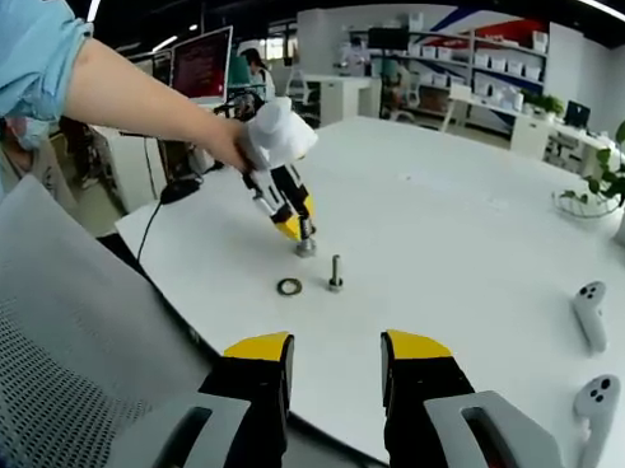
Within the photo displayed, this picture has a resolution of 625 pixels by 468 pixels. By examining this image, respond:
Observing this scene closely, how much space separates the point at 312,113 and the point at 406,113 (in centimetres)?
167.1

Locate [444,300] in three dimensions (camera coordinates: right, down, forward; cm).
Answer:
(18.2, 9.6, 33.6)

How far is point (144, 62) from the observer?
4120mm

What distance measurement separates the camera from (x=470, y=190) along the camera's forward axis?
59.6cm

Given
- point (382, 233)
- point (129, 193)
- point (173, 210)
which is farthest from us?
point (129, 193)

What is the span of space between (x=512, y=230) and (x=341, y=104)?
3379mm

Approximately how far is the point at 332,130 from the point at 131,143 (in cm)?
167.4

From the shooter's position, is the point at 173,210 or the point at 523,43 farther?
the point at 523,43

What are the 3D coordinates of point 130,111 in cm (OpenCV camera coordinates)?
(-19.5, -12.4, 21.4)

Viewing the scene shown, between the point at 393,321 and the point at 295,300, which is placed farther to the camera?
the point at 295,300

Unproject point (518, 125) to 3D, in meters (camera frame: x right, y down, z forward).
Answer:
(2.078, -1.065, 1.964)

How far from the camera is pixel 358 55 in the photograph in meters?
3.910

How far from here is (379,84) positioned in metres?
3.572

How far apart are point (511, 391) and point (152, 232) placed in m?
0.664

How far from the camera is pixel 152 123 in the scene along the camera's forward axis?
243mm

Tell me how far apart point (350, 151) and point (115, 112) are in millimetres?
712

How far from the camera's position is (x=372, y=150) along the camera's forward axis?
83.1 centimetres

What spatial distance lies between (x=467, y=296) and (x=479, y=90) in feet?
17.318

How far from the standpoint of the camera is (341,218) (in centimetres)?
51.5

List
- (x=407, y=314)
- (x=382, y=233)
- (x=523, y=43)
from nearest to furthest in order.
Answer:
(x=407, y=314)
(x=382, y=233)
(x=523, y=43)

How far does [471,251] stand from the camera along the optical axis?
1.361 feet

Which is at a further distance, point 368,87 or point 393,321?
point 368,87

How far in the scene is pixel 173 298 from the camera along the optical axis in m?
0.360
